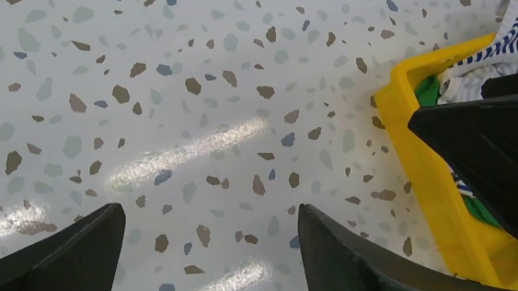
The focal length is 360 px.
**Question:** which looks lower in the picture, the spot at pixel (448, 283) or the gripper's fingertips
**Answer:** The spot at pixel (448, 283).

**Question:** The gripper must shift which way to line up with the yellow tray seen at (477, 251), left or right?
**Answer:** right

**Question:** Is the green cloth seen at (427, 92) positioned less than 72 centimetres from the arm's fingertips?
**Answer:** Yes.

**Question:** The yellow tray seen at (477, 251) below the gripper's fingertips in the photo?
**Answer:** Yes.

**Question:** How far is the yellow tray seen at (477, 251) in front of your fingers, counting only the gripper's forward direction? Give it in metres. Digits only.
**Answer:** 0.070

